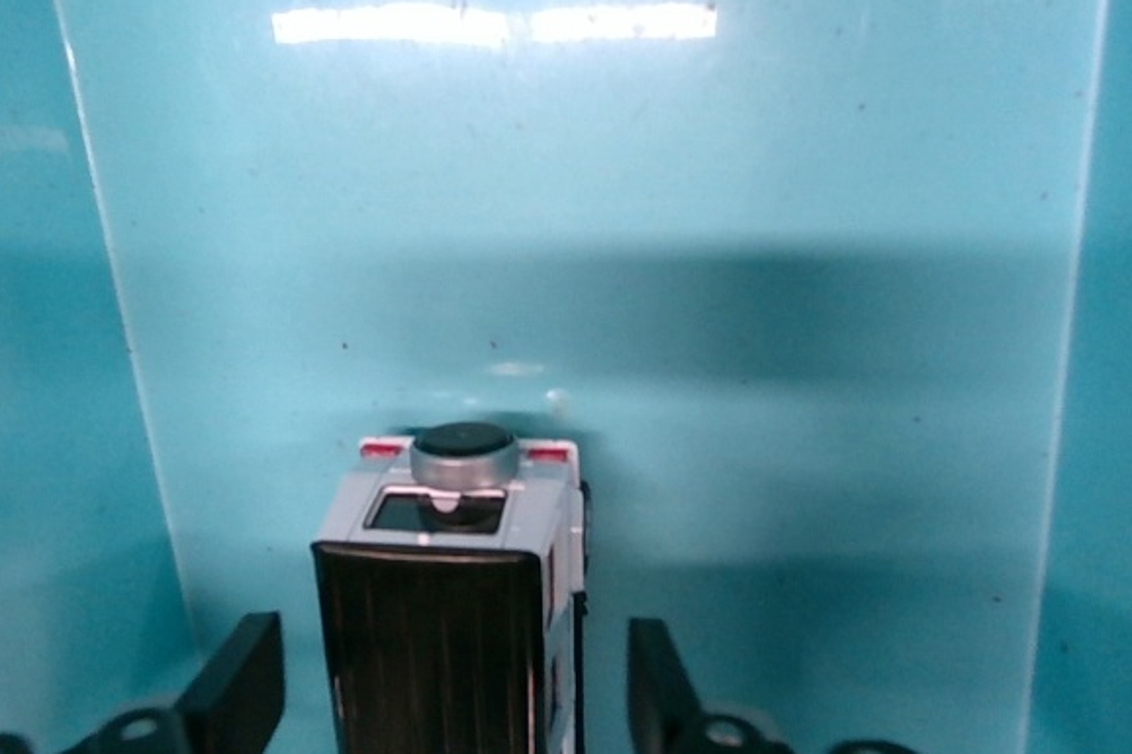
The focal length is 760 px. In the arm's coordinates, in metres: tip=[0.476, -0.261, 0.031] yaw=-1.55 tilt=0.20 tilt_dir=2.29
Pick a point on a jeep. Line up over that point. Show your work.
Jeep: pixel (449, 657)
Where the gripper would land: (460, 651)
Gap right in the picture: about 0.003 m
Gap up in the picture: about 0.014 m
Picture right, in the arm's axes = (cos(yaw), sin(yaw)) = (cos(-1.55), sin(-1.55)) = (0.021, -1.000)
Picture up, in the arm's axes = (-sin(yaw), cos(yaw)) = (1.000, 0.021)
Move = gap right * picture right + gap up * picture up = 0.003 * (0.021, -1.000) + 0.014 * (1.000, 0.021) = (0.014, -0.003) m
New position = tip + move = (0.476, -0.261) + (0.014, -0.003) = (0.490, -0.264) m
Distance to move = sqrt(0.014^2 + (-0.003)^2) = 0.014 m
Lined up already (within 0.02 m)? 0.014 < 0.02, so yes
